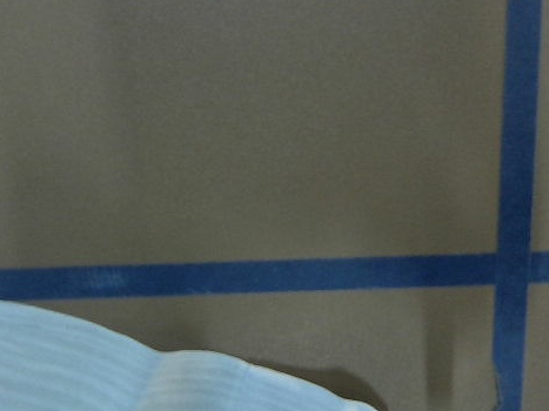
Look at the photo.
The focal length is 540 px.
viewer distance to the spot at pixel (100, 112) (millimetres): 154
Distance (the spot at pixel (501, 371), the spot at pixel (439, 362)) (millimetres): 20
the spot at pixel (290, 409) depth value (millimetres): 166
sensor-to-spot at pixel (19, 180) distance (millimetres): 156
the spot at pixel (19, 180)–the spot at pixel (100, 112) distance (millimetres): 31
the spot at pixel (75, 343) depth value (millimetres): 163
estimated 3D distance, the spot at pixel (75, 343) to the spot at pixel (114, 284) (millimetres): 21
